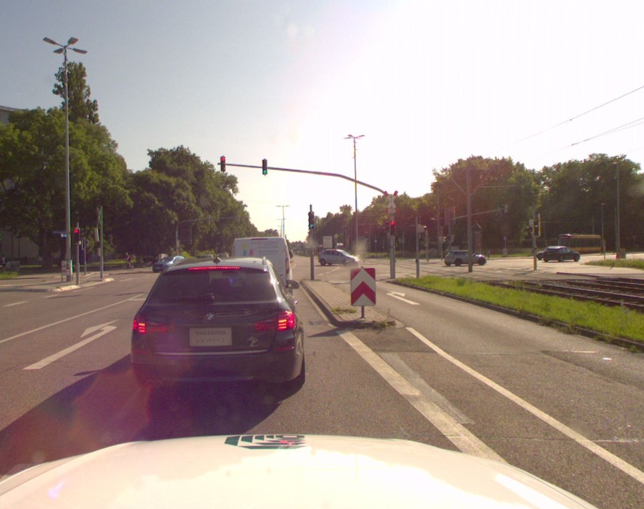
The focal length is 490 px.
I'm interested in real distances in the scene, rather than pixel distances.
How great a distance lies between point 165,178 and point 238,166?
34.8 meters

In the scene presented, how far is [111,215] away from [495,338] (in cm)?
5848

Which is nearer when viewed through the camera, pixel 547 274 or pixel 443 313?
pixel 443 313

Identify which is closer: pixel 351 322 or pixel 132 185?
pixel 351 322

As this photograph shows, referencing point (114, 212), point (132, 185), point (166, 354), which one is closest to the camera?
point (166, 354)

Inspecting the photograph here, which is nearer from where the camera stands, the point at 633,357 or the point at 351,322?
the point at 633,357

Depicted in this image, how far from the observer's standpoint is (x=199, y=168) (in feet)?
217

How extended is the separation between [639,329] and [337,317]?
5.26 meters

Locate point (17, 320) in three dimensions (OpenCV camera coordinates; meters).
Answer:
(-7.73, 1.63, 11.36)

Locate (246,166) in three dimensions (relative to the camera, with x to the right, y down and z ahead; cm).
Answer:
(-445, -485, 2669)

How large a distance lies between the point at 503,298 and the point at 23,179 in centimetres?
5245

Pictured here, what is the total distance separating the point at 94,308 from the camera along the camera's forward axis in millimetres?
13802

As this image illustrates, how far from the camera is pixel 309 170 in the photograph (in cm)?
2702

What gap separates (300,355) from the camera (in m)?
4.60

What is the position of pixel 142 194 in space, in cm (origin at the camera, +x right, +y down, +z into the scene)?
(-2102, -677, 5369)

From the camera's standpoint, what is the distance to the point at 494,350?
7.90m

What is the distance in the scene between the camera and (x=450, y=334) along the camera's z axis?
29.4ft

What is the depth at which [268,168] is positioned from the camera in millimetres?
26831

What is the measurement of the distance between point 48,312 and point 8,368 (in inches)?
304

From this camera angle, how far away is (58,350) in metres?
7.50

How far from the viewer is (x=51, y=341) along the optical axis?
8331mm

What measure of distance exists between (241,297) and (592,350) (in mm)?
6025

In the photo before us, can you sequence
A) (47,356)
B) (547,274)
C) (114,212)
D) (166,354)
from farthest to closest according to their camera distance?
1. (114,212)
2. (547,274)
3. (47,356)
4. (166,354)
